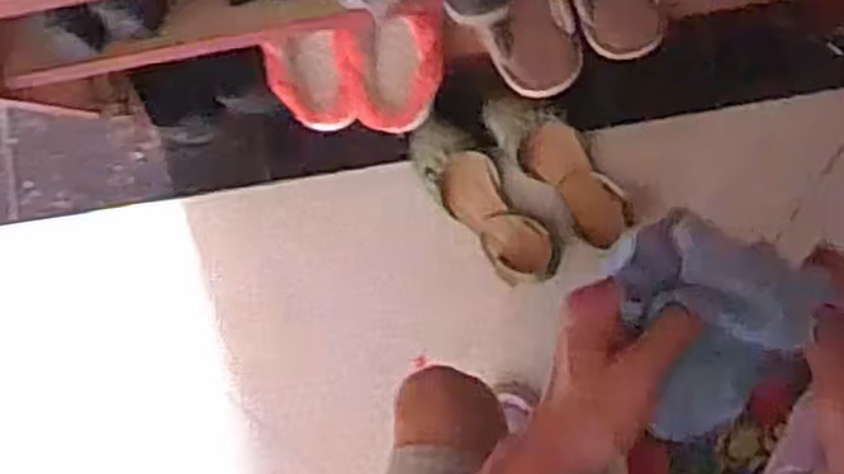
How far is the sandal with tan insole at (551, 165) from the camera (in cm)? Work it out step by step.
Edges: (491, 98), (606, 249)
Real span: about 23.5 cm
Span in the image = sqrt((606 - 491)^2 + (249 - 98)^2) = 190 px
Focal length: about 910 px
Distance from the camera = focal length * real span / span in the image = 910 * 23.5 / 190 = 112.6 cm
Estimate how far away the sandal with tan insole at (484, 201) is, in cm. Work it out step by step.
Edges: (422, 125), (548, 278)
Real span: about 24.5 cm
Span in the image = sqrt((548 - 422)^2 + (278 - 125)^2) = 198 px
Distance from the camera = focal length * real span / span in the image = 910 * 24.5 / 198 = 112.6 cm
